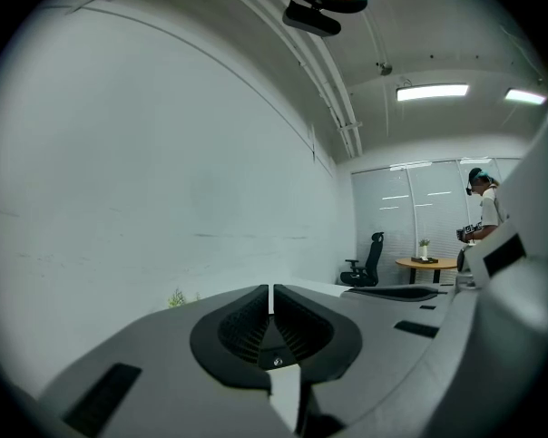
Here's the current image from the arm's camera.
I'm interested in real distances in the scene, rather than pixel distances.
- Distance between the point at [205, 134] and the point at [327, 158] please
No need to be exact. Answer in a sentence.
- A string stretched from the point at [205, 134] to the point at [327, 158] would measure 2183 mm.
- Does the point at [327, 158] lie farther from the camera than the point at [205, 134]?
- Yes.
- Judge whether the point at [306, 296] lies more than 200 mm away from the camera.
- No.
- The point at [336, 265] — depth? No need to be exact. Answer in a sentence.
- The distance between the lens and the point at [336, 265] is 2182 mm.
